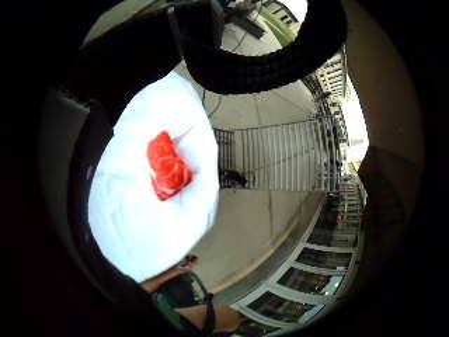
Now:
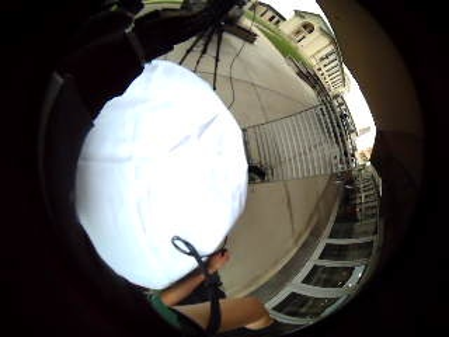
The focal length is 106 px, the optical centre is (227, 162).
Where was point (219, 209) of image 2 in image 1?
[187, 228]
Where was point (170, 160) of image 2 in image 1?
[137, 180]
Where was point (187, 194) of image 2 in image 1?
[155, 214]
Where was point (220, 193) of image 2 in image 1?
[188, 213]
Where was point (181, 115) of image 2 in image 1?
[150, 129]
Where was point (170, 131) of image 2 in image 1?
[137, 148]
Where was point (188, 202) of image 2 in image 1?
[156, 221]
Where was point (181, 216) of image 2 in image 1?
[151, 233]
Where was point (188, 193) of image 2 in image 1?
[156, 212]
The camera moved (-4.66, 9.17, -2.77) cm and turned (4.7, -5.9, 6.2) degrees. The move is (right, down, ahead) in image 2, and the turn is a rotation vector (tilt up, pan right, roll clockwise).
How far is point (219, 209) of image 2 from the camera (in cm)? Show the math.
In image 1: (187, 228)
Lens distortion: too large to triangulate
Depth ≈ 29.1 cm
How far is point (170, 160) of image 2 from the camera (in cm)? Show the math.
In image 1: (137, 180)
Lens distortion: too large to triangulate
Depth ≈ 25.5 cm
